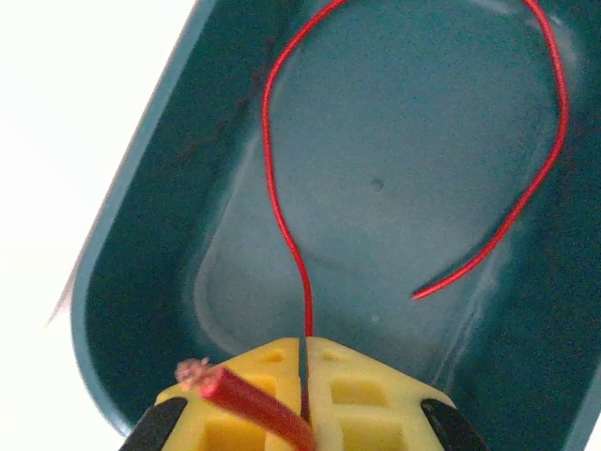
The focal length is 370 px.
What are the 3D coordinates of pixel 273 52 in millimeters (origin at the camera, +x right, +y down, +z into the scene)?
(-12, -84, 178)

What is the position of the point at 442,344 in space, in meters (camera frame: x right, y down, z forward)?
(0.066, 0.055, 0.169)

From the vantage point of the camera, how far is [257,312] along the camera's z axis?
7.03 inches

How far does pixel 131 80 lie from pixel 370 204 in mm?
140

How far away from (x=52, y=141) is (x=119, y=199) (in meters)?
0.107

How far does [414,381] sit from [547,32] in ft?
0.601

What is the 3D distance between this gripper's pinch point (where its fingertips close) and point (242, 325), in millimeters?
91

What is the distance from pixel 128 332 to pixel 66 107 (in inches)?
5.19

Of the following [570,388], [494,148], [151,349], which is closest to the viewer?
[570,388]

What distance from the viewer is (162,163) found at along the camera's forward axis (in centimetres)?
13.6

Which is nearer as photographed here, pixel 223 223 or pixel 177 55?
pixel 177 55

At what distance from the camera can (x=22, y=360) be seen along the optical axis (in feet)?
0.630

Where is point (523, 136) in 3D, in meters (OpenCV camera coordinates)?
(0.106, -0.042, 0.172)

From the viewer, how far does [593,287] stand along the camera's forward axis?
0.395 feet

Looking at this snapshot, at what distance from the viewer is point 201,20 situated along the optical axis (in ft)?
0.413

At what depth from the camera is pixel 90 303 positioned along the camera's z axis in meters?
0.125

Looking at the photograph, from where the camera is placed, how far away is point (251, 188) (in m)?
0.183

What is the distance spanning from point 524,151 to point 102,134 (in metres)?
0.211

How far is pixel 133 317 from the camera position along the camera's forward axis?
0.478 feet

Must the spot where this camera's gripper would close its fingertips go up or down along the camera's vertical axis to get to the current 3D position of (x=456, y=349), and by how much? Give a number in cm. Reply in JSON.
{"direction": "down", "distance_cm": 2.3}

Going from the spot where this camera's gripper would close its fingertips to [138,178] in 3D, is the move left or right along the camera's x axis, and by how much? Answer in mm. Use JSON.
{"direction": "left", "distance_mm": 57}

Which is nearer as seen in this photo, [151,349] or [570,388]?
[570,388]

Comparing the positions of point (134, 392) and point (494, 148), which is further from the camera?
point (494, 148)

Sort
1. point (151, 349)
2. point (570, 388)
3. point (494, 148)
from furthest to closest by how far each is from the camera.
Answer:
1. point (494, 148)
2. point (151, 349)
3. point (570, 388)

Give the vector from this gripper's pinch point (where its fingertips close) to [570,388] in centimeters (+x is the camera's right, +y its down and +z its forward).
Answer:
(8.2, 1.6, 1.8)

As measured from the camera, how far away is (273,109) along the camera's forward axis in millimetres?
184
